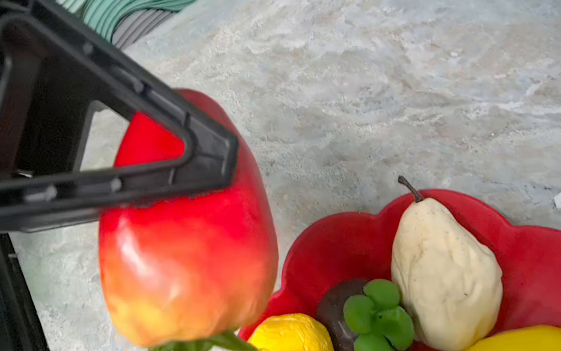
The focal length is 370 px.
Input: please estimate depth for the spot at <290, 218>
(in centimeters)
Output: Approx. 35.0 centimeters.
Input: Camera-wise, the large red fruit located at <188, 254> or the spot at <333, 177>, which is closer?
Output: The large red fruit located at <188, 254>.
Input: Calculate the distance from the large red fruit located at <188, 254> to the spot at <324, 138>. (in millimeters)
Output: Approx. 311 millimeters.
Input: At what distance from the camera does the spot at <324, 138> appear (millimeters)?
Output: Approx. 397 millimeters.
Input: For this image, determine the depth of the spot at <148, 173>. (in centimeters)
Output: Approx. 9.8 centimeters.
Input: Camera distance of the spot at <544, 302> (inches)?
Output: Approx. 10.0 inches.
